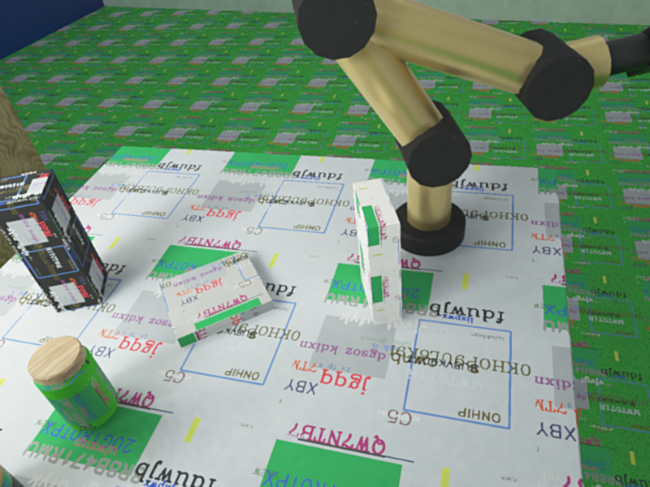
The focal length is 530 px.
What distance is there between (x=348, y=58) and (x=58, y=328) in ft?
1.872

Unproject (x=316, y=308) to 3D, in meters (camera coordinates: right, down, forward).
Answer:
(-0.012, 0.094, 0.757)

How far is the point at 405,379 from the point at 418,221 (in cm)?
25.1

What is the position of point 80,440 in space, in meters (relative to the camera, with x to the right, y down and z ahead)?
(-0.297, 0.239, 0.641)

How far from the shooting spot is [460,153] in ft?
2.295

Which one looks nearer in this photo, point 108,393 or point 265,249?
point 108,393

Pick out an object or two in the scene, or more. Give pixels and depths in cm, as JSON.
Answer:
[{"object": "jar", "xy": [73, 382], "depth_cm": 59.1}, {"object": "box", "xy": [379, 250], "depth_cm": 63.2}]

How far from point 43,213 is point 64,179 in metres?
2.141

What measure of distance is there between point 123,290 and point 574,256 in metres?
1.558

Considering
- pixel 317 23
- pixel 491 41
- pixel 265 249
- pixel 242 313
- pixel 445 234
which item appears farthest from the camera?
pixel 265 249

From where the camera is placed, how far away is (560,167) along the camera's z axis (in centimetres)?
223.4

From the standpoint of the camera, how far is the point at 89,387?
2.007 feet

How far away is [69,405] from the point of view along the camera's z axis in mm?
606

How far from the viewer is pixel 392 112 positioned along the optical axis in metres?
0.666

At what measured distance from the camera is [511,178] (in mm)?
936

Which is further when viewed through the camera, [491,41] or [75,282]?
[75,282]

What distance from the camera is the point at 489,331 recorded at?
0.694 metres

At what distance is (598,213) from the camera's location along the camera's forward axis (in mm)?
1992
